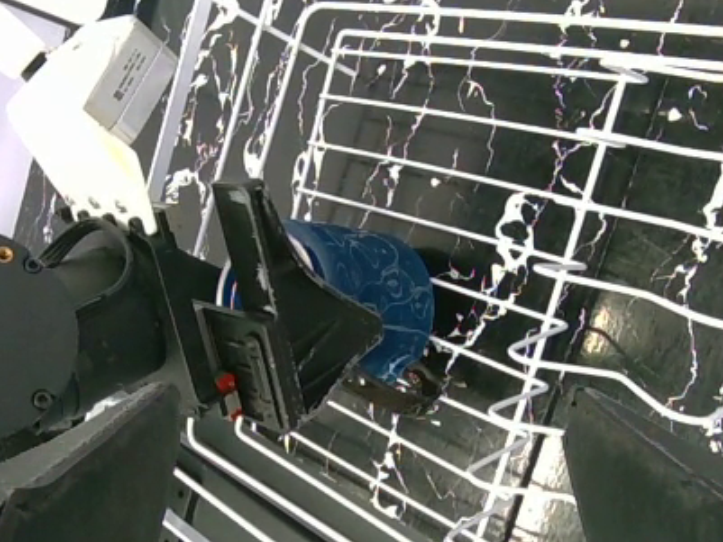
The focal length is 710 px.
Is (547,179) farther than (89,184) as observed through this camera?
Yes

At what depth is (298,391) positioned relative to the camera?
0.896 ft

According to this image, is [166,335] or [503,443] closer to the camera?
[166,335]

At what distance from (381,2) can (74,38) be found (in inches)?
10.17

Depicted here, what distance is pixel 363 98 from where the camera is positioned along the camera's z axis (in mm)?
466

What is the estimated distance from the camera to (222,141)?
1.787 ft

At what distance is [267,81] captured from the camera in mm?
522

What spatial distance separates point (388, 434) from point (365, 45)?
251mm

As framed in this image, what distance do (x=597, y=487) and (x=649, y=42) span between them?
297 mm

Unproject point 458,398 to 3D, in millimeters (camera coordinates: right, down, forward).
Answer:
(55, 72, 392)

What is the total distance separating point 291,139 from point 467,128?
140mm

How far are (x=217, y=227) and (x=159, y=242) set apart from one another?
0.917 ft

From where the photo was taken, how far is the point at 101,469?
0.106 meters

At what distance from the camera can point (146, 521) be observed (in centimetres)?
12.7

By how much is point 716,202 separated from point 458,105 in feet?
0.516

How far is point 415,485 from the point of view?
1.314 feet

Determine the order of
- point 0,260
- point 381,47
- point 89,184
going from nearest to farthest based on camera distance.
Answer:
point 0,260 < point 89,184 < point 381,47

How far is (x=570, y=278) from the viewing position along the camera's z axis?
0.357 meters

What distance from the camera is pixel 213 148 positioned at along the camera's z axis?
0.549 meters

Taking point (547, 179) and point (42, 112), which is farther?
point (547, 179)

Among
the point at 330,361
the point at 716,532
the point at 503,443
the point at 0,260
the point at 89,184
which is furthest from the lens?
the point at 503,443

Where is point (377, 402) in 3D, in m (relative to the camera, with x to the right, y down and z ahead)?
(0.009, 0.075, 0.396)

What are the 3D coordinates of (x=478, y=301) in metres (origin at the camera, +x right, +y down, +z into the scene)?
(0.065, 0.017, 0.393)
